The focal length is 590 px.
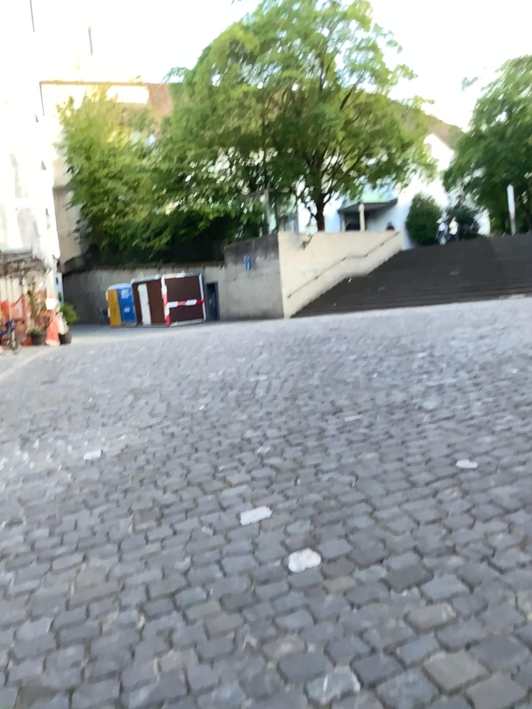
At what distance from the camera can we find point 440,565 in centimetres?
236

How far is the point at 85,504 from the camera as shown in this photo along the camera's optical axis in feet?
11.9

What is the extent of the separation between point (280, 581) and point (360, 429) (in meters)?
2.22

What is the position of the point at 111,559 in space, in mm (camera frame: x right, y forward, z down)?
(-735, 2812, 1016)

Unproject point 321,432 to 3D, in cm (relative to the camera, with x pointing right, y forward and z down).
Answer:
(44, 454, 66)

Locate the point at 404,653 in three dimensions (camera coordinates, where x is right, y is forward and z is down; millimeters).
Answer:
(446, 1878, 979)

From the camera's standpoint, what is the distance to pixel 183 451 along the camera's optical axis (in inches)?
175

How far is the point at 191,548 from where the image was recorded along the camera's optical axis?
2.81m

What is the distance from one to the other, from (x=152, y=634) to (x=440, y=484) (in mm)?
1721

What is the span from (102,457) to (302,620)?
117 inches

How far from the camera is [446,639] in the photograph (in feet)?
6.31

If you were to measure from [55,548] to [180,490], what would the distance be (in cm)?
83

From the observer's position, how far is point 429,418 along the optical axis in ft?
15.0

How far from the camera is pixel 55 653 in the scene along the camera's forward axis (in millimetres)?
2121

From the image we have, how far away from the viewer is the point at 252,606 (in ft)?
7.42

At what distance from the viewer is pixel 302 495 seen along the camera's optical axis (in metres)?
3.28

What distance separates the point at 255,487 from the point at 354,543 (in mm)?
971
